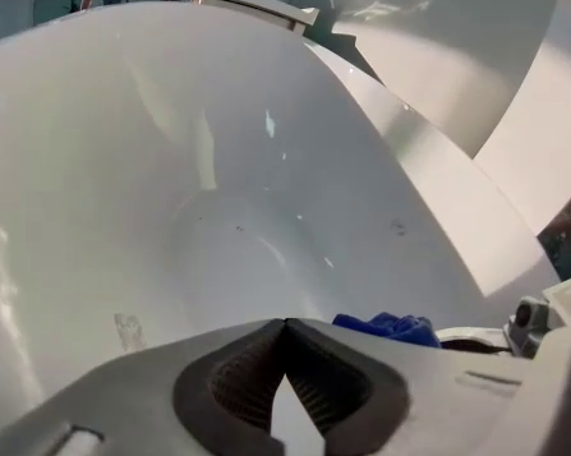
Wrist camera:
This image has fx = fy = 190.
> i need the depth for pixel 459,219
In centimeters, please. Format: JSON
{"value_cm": 30.6}
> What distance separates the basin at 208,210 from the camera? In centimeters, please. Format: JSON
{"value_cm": 53.1}
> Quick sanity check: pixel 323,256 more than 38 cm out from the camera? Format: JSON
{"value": true}
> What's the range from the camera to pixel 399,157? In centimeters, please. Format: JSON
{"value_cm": 39.9}
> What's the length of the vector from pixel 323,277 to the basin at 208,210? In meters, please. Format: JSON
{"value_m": 0.374}
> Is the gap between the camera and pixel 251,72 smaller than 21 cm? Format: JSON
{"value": false}
